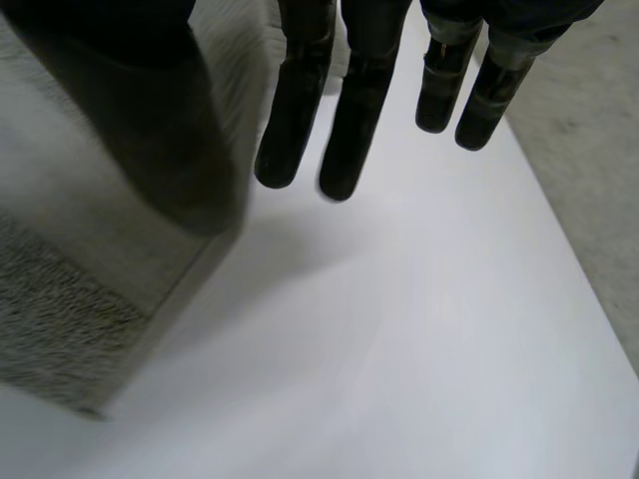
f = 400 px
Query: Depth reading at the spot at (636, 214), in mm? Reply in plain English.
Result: Roughly 561 mm.
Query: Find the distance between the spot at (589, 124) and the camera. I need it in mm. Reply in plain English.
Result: I'd say 576 mm.
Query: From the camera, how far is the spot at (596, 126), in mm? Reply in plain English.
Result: It's roughly 571 mm from the lens.
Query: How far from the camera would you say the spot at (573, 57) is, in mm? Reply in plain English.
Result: 572 mm.
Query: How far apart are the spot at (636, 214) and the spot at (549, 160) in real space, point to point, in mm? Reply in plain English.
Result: It's about 141 mm.
